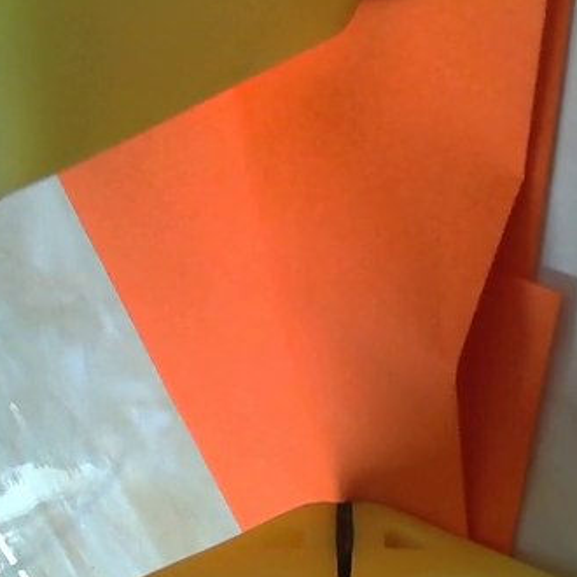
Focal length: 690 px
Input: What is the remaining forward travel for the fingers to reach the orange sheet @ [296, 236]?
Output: about 1.0 centimetres
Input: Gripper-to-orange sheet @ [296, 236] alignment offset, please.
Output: 0.7 centimetres left and 4.0 centimetres up
